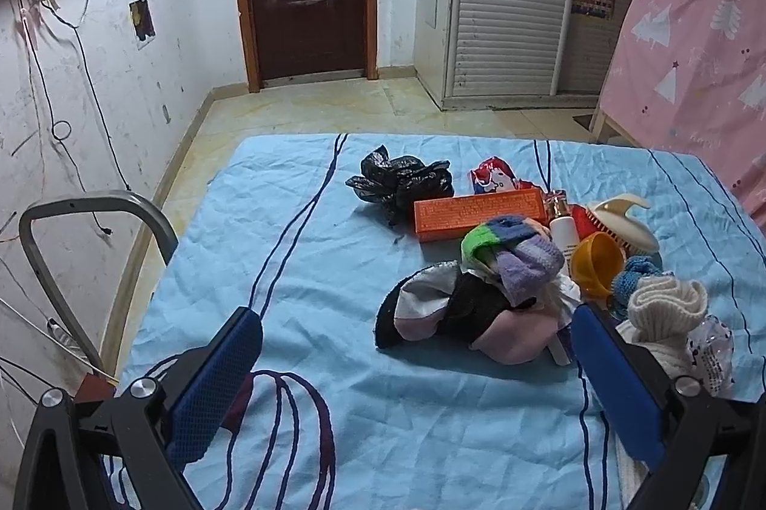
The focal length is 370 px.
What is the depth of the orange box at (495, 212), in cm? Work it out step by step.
Physical span ≈ 9.1 cm
Edges: (415, 222), (544, 207)
Apparent span = √((544 − 415)² + (222 − 207)²) = 130 px
Distance = focal length × physical span ÷ apparent span = 370 × 9.1 ÷ 130 = 25.9 cm
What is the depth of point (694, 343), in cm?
15.4
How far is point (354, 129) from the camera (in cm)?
193.5
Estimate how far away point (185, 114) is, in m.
1.750
